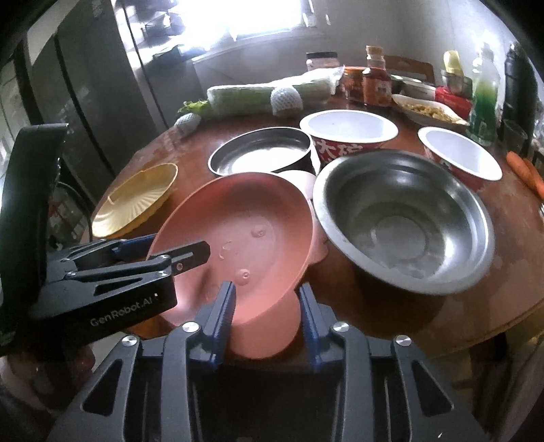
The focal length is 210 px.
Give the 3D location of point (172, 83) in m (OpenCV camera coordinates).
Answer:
(-0.529, -0.824, 0.851)

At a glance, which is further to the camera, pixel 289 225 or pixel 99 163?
pixel 99 163

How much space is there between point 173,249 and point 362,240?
14.2cm

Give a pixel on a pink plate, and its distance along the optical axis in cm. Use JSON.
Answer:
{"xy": [237, 217], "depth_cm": 19.7}

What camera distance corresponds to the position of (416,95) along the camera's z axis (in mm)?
361

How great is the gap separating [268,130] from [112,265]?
276 mm

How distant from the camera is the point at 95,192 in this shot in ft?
3.72

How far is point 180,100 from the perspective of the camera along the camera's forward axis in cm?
94.2

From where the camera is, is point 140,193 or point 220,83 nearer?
point 140,193

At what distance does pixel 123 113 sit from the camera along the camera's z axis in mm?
714

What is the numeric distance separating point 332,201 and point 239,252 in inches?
3.27

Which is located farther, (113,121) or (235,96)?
(113,121)

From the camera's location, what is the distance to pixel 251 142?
0.998 ft

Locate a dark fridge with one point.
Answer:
[85,85]

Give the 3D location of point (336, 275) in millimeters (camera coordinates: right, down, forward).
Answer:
(49, 31, 144)

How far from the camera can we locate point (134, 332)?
0.455 ft

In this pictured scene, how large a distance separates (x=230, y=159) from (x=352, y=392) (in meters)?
0.30

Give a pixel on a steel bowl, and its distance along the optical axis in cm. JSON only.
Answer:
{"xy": [401, 211], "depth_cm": 16.4}

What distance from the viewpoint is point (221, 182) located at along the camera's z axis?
20.3 centimetres

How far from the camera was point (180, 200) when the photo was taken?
0.25 metres
